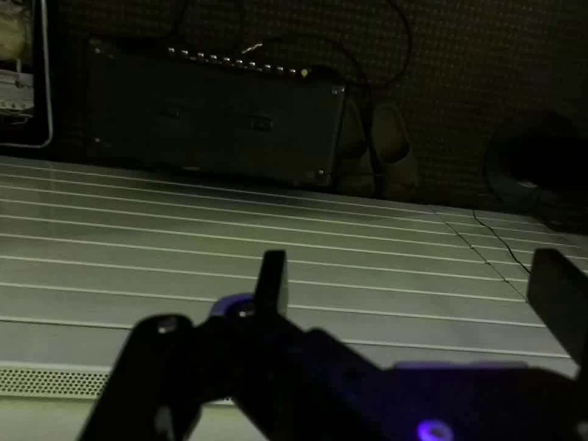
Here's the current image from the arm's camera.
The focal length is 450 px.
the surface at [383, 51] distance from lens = 1130 mm
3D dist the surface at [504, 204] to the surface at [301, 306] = 913 mm
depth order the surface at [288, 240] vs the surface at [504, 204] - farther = the surface at [504, 204]
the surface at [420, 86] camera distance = 1163 mm
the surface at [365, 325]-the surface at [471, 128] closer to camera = the surface at [365, 325]
